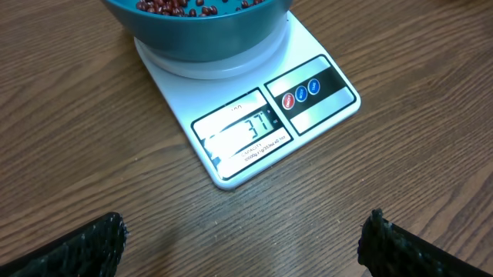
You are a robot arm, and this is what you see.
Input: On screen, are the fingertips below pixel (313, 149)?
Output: Yes
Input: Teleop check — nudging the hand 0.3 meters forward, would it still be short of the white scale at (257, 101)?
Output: No
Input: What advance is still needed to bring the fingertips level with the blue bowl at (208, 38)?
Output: 0.101 meters
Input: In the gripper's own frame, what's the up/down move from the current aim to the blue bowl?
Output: Up by 0.060 meters
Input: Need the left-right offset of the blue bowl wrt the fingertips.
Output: Left by 0.024 meters
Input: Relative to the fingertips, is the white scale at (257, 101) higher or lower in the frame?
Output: Higher
